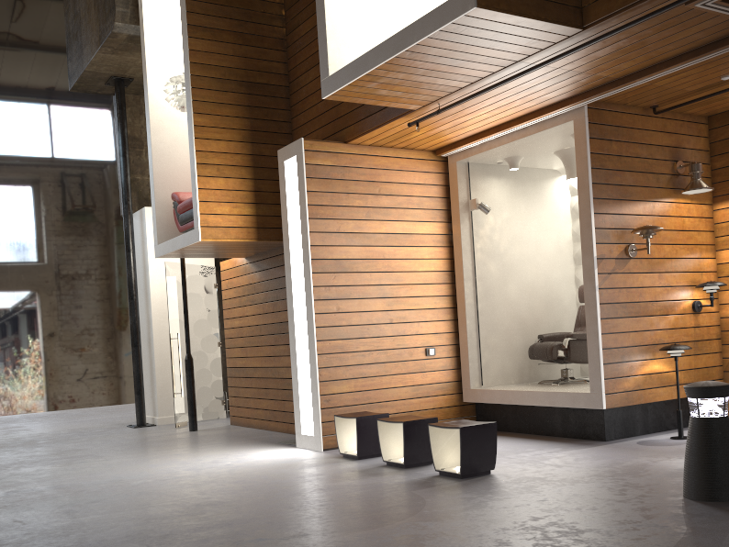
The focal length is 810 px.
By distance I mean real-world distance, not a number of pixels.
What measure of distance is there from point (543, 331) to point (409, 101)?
3525 millimetres

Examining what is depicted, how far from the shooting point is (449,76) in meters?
6.42

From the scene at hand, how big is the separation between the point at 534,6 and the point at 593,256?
2543 mm

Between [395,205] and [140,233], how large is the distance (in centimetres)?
521

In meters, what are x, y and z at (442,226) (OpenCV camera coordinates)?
(0.85, -0.51, 8.90)

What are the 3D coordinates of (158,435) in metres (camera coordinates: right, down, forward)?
(-2.66, 2.09, 10.44)

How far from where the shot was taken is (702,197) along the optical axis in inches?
316

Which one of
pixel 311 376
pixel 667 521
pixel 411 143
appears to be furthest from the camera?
pixel 411 143

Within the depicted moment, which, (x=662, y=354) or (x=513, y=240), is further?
(x=513, y=240)

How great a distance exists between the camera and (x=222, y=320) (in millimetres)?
13317

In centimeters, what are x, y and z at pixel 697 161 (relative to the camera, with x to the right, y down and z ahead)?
(327, -110, 802)

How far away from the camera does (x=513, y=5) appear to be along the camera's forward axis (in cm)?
529

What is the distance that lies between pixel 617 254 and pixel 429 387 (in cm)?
247

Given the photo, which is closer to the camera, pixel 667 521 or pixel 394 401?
pixel 667 521

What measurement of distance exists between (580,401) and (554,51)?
3.10 m

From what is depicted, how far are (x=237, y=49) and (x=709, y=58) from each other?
506 cm

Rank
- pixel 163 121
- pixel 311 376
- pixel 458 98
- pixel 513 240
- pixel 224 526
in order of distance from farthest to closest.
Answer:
1. pixel 163 121
2. pixel 513 240
3. pixel 311 376
4. pixel 458 98
5. pixel 224 526

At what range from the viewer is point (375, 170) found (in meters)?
8.52

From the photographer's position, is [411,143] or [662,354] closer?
[662,354]

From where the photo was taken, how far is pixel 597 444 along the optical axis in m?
7.13

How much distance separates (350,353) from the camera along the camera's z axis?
815 cm

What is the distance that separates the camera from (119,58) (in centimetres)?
1137

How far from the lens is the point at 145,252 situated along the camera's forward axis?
1215cm
